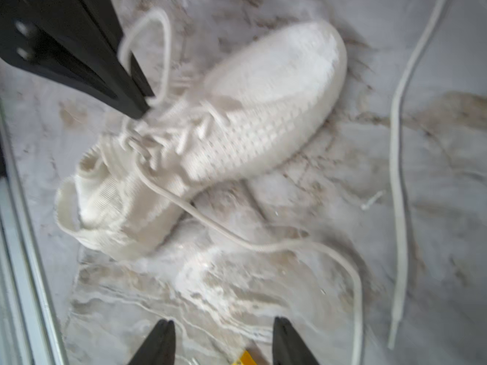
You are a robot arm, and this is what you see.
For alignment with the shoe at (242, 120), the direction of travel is right.
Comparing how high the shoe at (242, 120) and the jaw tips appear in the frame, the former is higher.
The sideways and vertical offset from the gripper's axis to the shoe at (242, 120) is 1.1 cm to the right and 5.3 cm up.
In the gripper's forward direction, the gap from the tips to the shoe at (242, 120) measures 10.3 cm.
